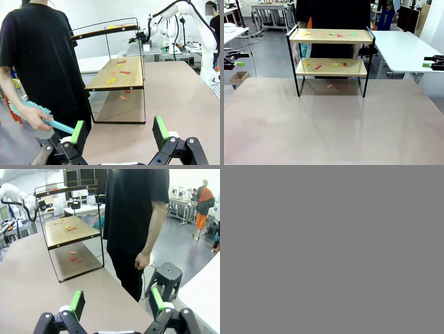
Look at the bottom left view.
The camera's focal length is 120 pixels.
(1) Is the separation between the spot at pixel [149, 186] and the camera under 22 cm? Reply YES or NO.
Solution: NO.
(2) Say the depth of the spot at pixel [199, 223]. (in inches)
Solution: I'd say 94.1 in.
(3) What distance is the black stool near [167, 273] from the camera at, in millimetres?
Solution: 1095 mm or so.
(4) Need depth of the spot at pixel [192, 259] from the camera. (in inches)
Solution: Somewhere near 77.0 in.
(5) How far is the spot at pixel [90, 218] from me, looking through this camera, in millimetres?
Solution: The camera is 4201 mm from the spot at pixel [90, 218].
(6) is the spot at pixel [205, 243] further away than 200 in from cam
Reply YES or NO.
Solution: NO.
